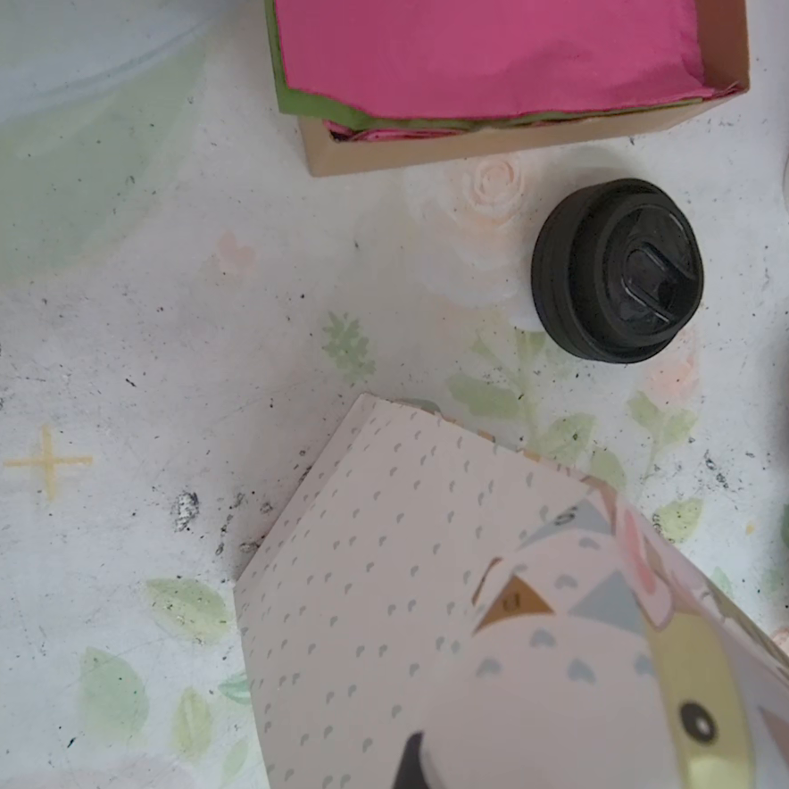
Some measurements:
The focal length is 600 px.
how wide would u say the black lid at pixel (x=615, y=277) is
(Unit: mm) Answer in a sentence. It measures about 90 mm.
What depth does the camera see the pink napkin at pixel (x=490, y=12) at in mm? Answer in a sentence. Its depth is about 257 mm.
